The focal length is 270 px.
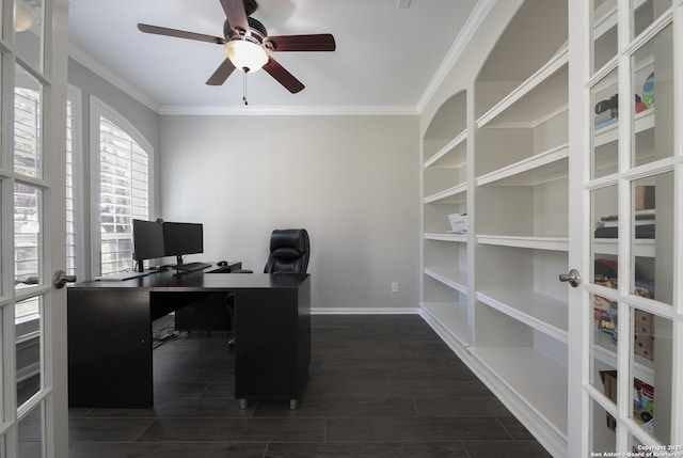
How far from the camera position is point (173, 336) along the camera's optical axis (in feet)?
9.48

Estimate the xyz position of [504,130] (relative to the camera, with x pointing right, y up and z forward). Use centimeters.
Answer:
(130, 78, 216)

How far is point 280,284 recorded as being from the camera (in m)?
1.80

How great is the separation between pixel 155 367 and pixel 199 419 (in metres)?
0.92

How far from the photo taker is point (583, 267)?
1.05 metres

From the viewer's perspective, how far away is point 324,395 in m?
1.86

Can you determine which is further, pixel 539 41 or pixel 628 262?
pixel 539 41

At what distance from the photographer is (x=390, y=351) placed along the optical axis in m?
2.53

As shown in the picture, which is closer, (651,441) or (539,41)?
(651,441)

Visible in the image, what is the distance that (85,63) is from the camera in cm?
257

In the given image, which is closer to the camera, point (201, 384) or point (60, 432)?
point (60, 432)

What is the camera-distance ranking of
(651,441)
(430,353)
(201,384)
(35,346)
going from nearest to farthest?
(651,441) → (35,346) → (201,384) → (430,353)

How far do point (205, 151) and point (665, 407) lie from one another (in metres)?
4.28

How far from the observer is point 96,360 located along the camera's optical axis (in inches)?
68.1

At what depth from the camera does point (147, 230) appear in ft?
7.51

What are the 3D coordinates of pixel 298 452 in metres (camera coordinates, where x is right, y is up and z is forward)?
(-0.22, -1.16, 1.41)

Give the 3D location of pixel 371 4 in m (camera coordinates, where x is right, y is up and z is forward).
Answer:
(0.22, 1.63, 1.97)

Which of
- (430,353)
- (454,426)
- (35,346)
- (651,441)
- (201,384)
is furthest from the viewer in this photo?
(430,353)

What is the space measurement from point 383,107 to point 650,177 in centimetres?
317

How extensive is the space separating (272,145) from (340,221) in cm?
137

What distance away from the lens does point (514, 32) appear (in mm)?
1766

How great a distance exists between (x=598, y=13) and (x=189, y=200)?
403cm

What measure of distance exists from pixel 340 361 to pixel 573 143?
7.08ft
